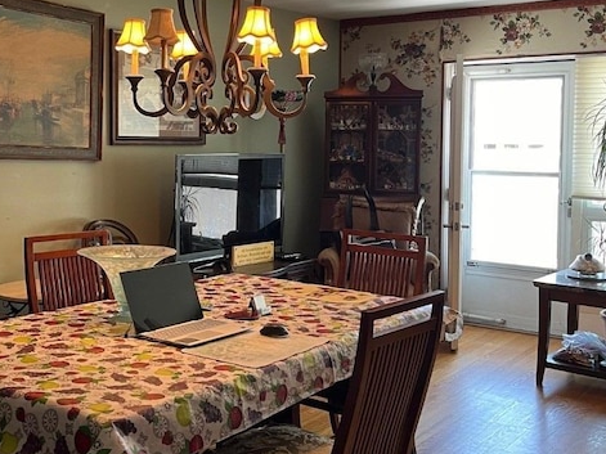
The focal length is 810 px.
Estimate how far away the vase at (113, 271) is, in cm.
300.0
